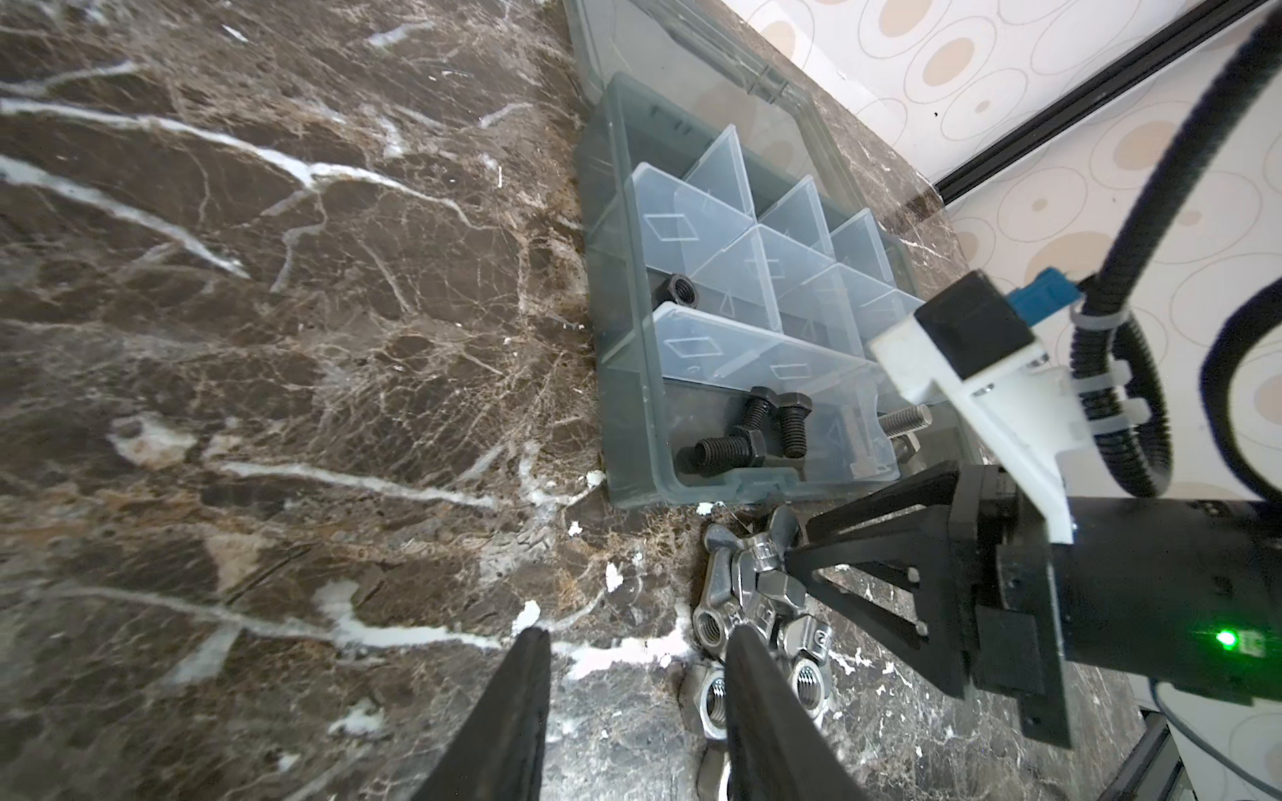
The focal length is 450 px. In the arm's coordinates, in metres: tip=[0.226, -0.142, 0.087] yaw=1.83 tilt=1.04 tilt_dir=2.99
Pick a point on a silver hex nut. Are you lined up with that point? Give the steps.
Silver hex nut: at (701, 696)
Where the gripper would land if lowered vertically: (496, 649)
Offset right in the picture ≈ 0.082 m
Offset up in the picture ≈ -0.018 m
Picture right, in the arm's axes = (cos(yaw), sin(yaw)) = (cos(1.83), sin(1.83)) = (-0.256, 0.967)
Picture up, in the arm's axes = (-sin(yaw), cos(yaw)) = (-0.967, -0.256)
Move = offset right × picture right + offset up × picture up = 0.082 × (-0.256, 0.967) + (-0.018) × (-0.967, -0.256) = (-0.004, 0.084) m
New position = tip + move = (0.226, -0.142) + (-0.004, 0.084) = (0.222, -0.058) m
Distance to move = √((-0.004)² + 0.084²) = 0.084 m
Lined up (within 0.02 m)? 0.084 ≥ 0.02, so no
